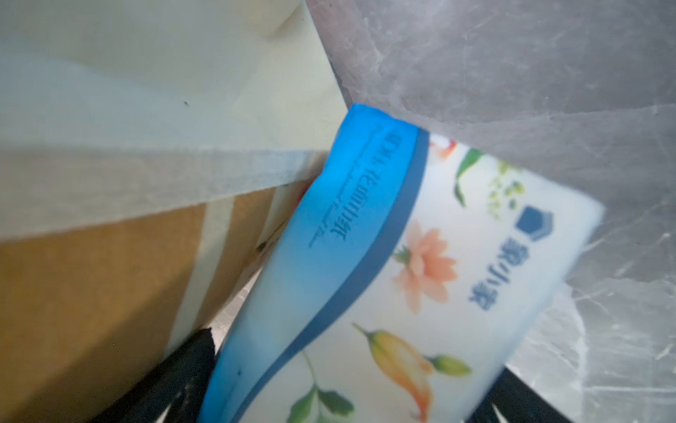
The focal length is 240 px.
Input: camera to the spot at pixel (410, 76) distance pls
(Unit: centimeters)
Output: Roughly 15.2 cm
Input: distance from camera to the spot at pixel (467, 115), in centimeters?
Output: Roughly 14.0 cm
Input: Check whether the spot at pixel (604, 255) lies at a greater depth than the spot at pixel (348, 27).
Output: No
